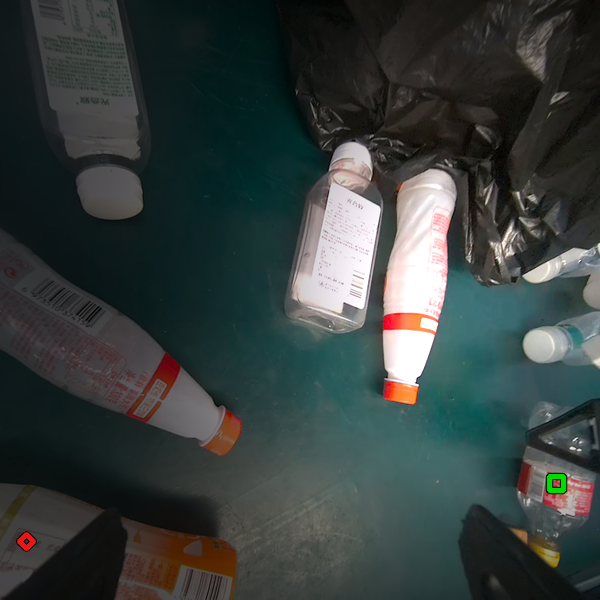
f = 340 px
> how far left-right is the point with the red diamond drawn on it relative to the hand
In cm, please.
Left: 13.5 centimetres
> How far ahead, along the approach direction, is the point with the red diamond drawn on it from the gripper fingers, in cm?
4.7 centimetres
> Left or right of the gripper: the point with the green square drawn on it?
Right
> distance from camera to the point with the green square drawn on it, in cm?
32.8 centimetres
